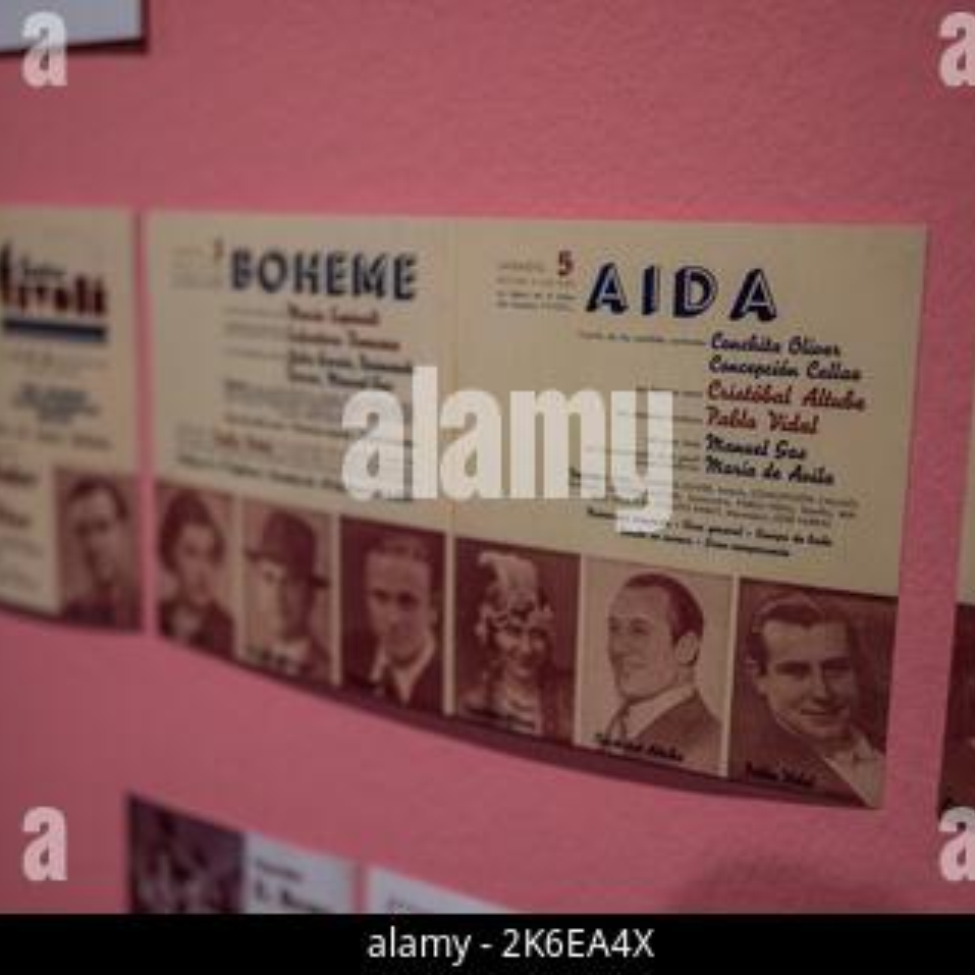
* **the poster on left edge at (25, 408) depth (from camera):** 0.524 metres.
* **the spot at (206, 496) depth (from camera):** 0.492 metres.
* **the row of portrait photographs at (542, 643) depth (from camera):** 0.445 metres.
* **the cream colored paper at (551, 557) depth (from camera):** 0.440 metres.
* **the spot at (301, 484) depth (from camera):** 0.472 metres.
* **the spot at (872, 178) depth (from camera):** 0.394 metres.
